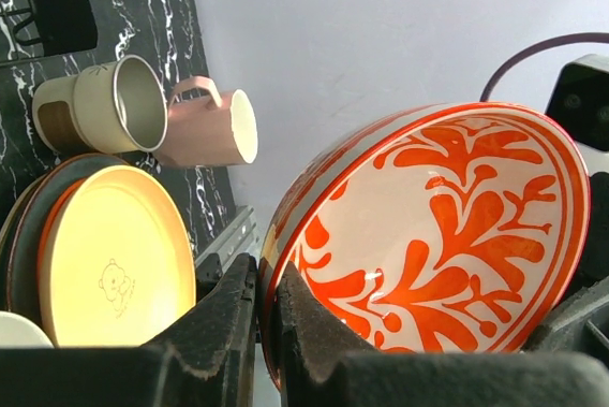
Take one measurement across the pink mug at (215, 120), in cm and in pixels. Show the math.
True span ≈ 8.5 cm
Opposite edges: (201, 165), (224, 92)
Apparent span = √((224 − 201)² + (165 − 92)²) = 77 px
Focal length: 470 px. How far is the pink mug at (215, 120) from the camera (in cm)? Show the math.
Depth = focal length × true span ÷ apparent span = 470 × 8.5 ÷ 77 = 51.9 cm
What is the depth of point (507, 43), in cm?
66.7
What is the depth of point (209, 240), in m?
0.681
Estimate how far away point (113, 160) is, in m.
0.389
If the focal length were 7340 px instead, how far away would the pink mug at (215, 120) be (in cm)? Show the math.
Depth = focal length × true span ÷ apparent span = 7340 × 8.5 ÷ 77 = 810.3 cm
